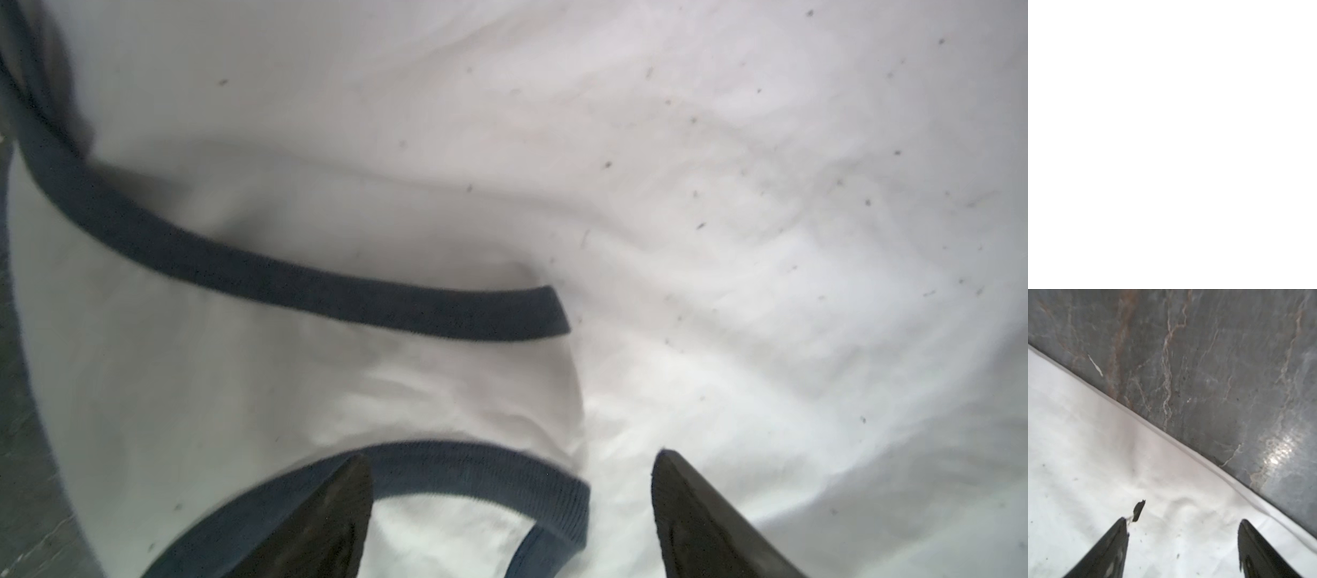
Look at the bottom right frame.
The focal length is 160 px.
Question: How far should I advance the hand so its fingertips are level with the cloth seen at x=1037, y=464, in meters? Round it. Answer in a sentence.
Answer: The fingertips would draw even with the cloth seen at x=1037, y=464 after a forward move of 0.05 meters.

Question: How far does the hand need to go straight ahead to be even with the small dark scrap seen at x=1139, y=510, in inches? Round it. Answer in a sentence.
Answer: The approach depth from the fingertips to the small dark scrap seen at x=1139, y=510 is about 1 inch.

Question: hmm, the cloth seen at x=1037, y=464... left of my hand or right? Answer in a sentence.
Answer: The side of the gripper that the cloth seen at x=1037, y=464 is on is the left.

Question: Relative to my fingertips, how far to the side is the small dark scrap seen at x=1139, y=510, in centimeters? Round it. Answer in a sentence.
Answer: I need to move sideways to line up with the small dark scrap seen at x=1139, y=510, and the move is 3 centimeters left.

